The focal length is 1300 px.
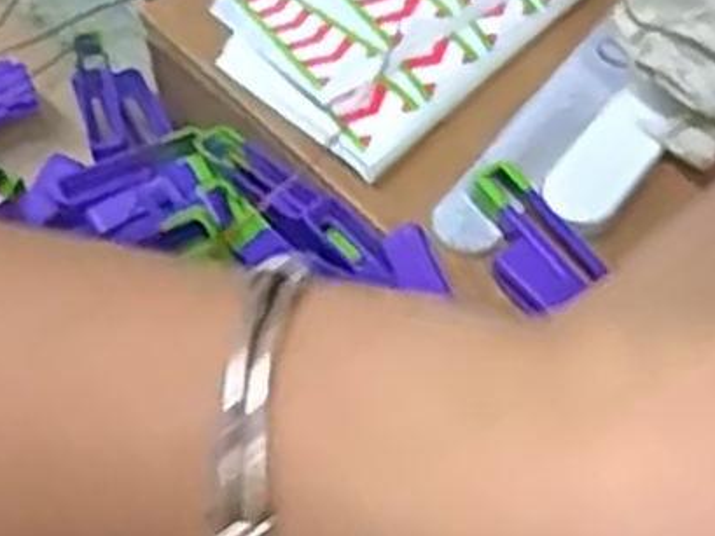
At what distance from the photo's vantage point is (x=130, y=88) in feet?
1.403

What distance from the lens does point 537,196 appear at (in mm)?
330

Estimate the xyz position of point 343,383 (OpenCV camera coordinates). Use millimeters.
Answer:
(-2, 19, 213)

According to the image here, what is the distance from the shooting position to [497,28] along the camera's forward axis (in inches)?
13.96

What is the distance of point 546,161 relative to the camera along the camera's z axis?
0.340 m

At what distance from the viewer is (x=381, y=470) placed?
0.684 ft

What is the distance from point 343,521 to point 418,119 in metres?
0.156

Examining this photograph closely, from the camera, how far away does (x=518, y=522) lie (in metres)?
0.211

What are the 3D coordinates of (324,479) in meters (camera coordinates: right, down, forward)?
(-0.005, 0.033, 0.208)

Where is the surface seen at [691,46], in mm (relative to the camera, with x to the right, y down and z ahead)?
(86, -57, 328)

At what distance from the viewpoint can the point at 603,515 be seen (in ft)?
0.691

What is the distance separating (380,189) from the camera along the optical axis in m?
0.341

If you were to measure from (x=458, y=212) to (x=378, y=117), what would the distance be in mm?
33

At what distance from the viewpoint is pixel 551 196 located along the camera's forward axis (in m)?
0.333
